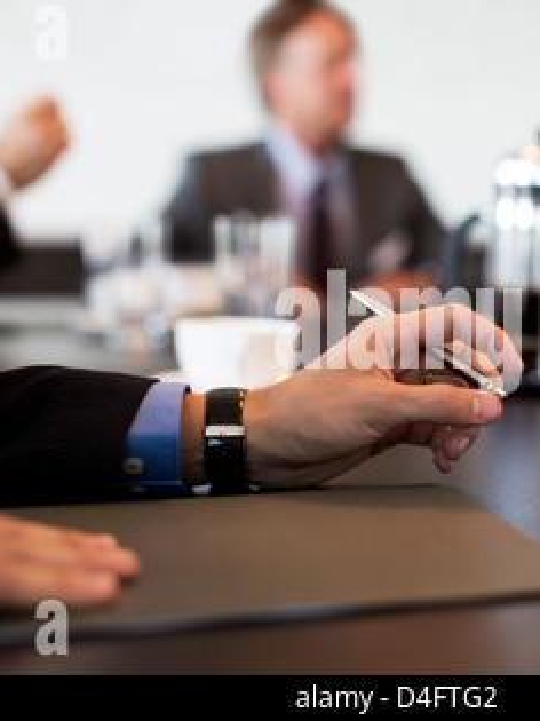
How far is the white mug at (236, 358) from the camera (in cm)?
110.8
